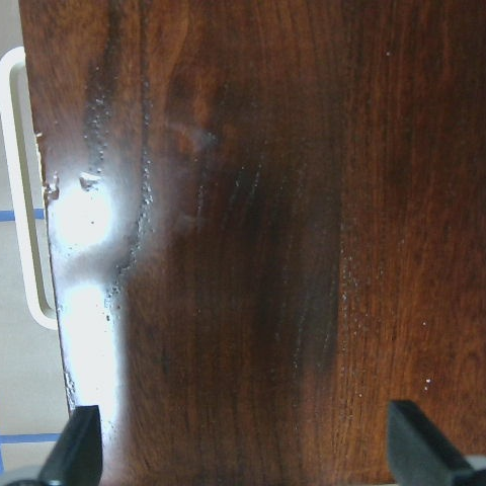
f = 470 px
How far do I need to slide sideways to line up with the white handle at (13, 61)?

That's 4.7 inches to the left.

Should the arm shift up or down, in the image from its camera, to be aimed at the white handle at (13, 61)?

Needs to go up.

Distance from the jaw tips to the white handle at (13, 61) along the approach axis?

The white handle at (13, 61): 4.6 inches.

